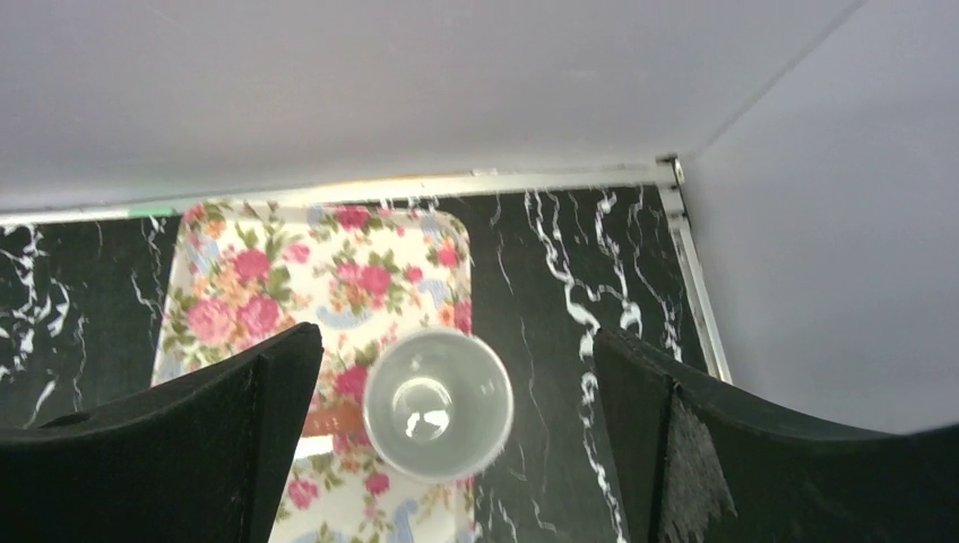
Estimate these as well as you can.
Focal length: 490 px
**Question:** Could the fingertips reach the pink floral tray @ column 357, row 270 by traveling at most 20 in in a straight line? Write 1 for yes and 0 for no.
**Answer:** 1

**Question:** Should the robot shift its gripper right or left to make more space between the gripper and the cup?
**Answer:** right

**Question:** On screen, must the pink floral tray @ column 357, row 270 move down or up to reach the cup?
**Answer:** down

